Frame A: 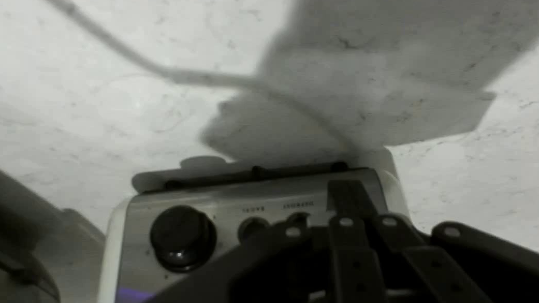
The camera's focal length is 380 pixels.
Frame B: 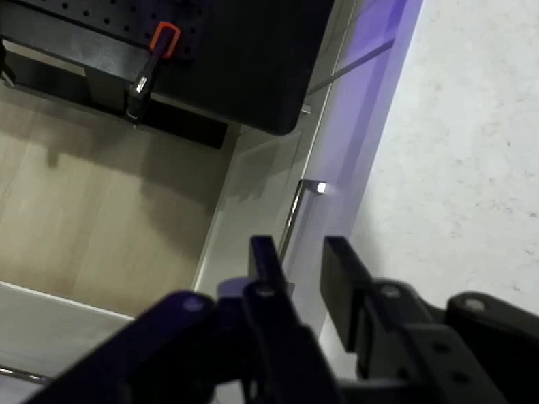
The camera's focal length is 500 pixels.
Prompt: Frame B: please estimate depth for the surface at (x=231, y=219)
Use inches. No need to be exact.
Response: 43

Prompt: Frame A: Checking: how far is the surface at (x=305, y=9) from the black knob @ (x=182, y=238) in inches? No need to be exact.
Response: 4

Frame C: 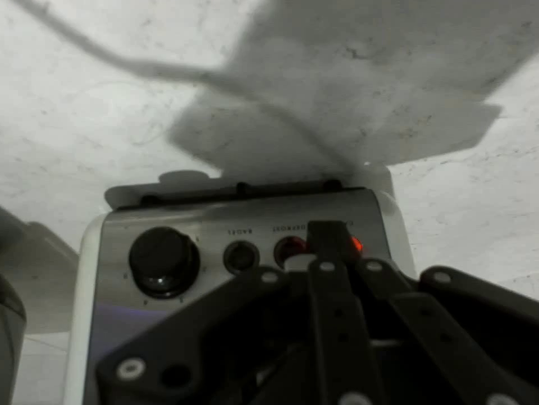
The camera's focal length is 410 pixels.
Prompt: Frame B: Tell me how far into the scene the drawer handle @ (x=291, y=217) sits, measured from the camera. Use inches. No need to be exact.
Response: 25

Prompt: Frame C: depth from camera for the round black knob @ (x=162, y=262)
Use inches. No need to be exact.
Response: 7

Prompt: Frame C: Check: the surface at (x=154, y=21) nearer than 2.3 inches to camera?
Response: nope

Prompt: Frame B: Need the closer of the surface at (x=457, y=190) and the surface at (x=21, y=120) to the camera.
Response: surface at (x=457, y=190)

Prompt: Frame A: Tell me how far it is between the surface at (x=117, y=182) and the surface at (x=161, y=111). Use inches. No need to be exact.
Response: 3

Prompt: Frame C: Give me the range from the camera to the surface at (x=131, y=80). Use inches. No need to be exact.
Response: 6

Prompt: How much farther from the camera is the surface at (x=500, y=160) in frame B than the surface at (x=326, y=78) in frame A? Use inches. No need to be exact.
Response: 14

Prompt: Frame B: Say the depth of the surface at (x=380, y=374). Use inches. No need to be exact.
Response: 5

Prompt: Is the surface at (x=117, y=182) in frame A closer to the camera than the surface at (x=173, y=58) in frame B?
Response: yep

